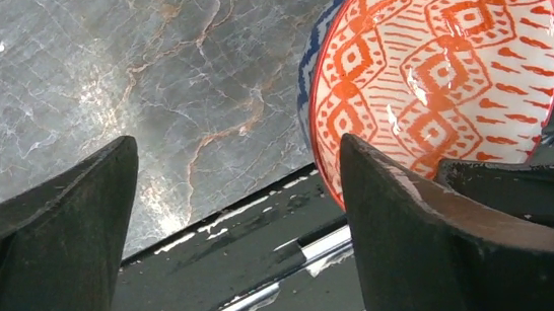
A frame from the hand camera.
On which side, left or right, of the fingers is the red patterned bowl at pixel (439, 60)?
right
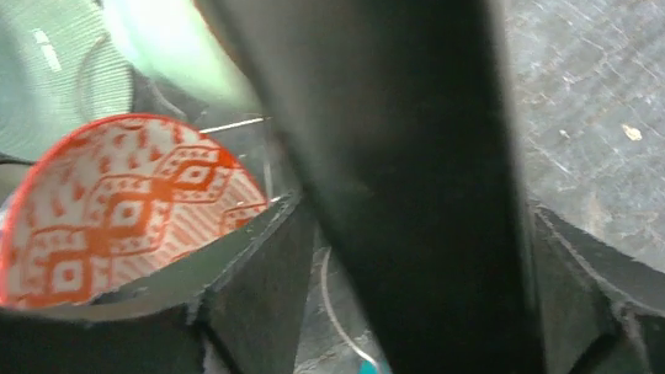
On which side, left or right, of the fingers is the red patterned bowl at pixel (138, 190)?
left
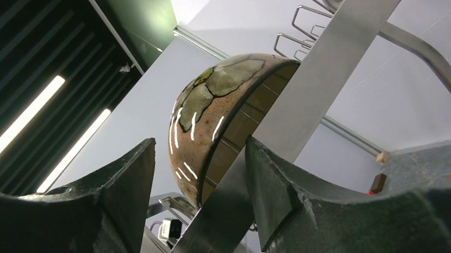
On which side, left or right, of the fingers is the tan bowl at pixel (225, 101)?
right
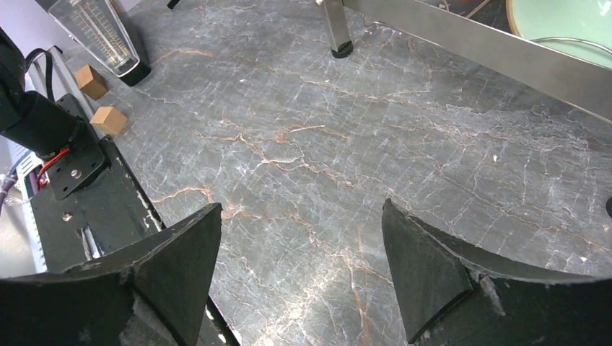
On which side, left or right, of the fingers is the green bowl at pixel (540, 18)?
right
